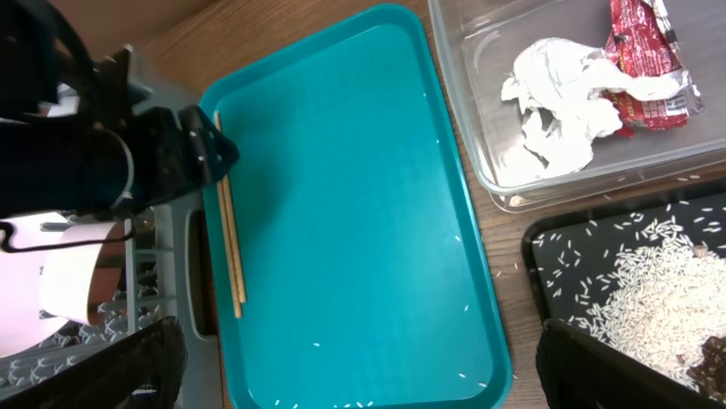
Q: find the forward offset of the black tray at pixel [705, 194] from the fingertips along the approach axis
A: Roughly 18.6 cm
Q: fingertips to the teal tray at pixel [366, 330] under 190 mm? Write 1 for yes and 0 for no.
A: 0
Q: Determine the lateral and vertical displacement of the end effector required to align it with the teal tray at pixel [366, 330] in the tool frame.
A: 0.6 cm to the right / 19.8 cm down
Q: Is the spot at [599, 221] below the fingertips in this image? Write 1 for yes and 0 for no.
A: 0
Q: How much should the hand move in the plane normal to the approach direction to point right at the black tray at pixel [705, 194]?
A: 26.2 cm to the right / 3.9 cm down
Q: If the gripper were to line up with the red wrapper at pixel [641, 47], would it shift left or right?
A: Right
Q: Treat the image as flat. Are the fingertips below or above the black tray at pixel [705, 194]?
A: Below
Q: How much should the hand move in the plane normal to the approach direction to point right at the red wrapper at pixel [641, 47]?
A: 21.3 cm to the right / 6.4 cm up
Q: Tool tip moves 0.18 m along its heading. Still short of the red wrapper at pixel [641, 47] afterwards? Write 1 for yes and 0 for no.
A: 1
